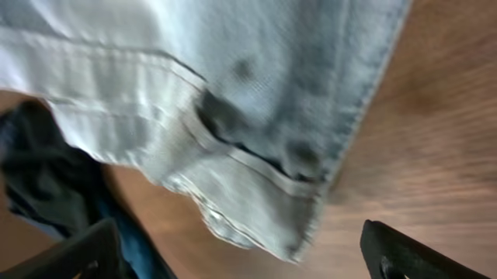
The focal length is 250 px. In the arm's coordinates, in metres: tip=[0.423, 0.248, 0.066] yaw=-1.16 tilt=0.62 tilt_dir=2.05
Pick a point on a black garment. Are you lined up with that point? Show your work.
Black garment: pixel (59, 194)
Spot straight below the gripper: (317, 153)
Offset right in the picture ≈ -0.326 m
Offset up in the picture ≈ -0.149 m
Picture right, in the arm's axes = (cos(yaw), sin(yaw)) = (cos(-1.16), sin(-1.16)) = (0.399, -0.917)
Picture up, in the arm's axes = (-sin(yaw), cos(yaw)) = (0.917, 0.399)
Move = offset right × picture right + offset up × picture up = -0.326 × (0.399, -0.917) + (-0.149) × (0.917, 0.399) = (-0.267, 0.239) m
Goal = tip + move = (0.423, 0.248) + (-0.267, 0.239) = (0.156, 0.487) m
Length of the move = √((-0.267)² + 0.239²) = 0.358 m
Lined up (within 0.02 m)? 0.358 ≥ 0.02, so no
